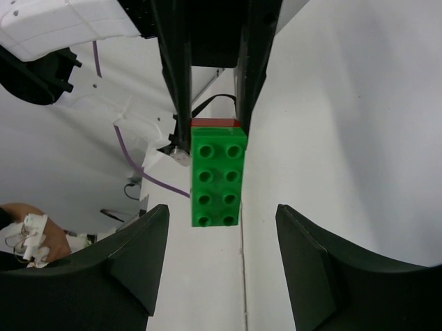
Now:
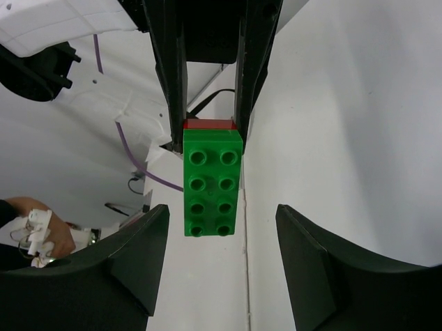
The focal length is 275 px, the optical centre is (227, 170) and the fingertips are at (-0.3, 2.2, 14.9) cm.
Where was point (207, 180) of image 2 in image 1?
[214, 172]
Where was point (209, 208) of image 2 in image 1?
[215, 199]
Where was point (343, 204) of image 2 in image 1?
[338, 204]
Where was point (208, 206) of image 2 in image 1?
[214, 197]
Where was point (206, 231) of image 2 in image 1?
[212, 221]
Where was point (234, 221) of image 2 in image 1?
[238, 212]
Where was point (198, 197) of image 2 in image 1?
[205, 189]
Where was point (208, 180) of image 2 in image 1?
[214, 172]
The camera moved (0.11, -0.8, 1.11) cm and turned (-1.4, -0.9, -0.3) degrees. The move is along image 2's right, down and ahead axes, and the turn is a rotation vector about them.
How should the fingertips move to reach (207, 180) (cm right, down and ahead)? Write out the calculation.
In image 1: (214, 172)
Lens distortion: small
Corrected for the turn = (214, 172) rotated by (1.4, 0.9, 0.3) degrees = (218, 165)
Disparity in y = 165 − 180 = -15 px
Pixels from centre = 165 − 170 = -5 px
Depth = (focal length × move down − pixels from centre × move ahead) ÷ disparity = (275 × (-0.8) − (-5) × 1.11) ÷ (-15) = (-220 − (-5.55)) ÷ (-15) = -214.45 ÷ (-15) = 14.3 cm
Right of the camera = (x − centre x) × depth ÷ focal length = (207 − 227) × 14.3 ÷ 275 = -1.0 cm
Down from the camera = (y − centre y) × depth ÷ focal length = (180 − 170) × 14.3 ÷ 275 = 0.5 cm
From the fingertips = (right, down, depth) − fingertips = (-1.0, 0.5, 14.3) − (-0.3, 2.2, 14.9) = (-0.7, -1.7, -0.6) cm
If I closed now, would that point be between the fingertips? maybe
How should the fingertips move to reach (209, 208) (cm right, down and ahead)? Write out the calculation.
In image 1: (215, 199)
Lens distortion: small
Corrected for the turn = (215, 199) rotated by (1.4, 0.9, 0.3) degrees = (219, 192)
Disparity in y = 192 − 208 = -16 px
Pixels from centre = 192 − 170 = 22 px
Depth = (focal length × move down − pixels from centre × move ahead) ÷ disparity = (275 × (-0.8) − 22 × 1.11) ÷ (-16) = (-220 − 24.42) ÷ (-16) = -244.42 ÷ (-16) = 15.3 cm
Right of the camera = (x − centre x) × depth ÷ focal length = (209 − 227) × 15.3 ÷ 275 = -1.0 cm
Down from the camera = (y − centre y) × depth ÷ focal length = (208 − 170) × 15.3 ÷ 275 = 2.1 cm
From the fingertips = (right, down, depth) − fingertips = (-1.0, 2.1, 15.3) − (-0.3, 2.2, 14.9) = (-0.7, -0.1, 0.4) cm
If I closed now, would that point be between the fingertips? yes
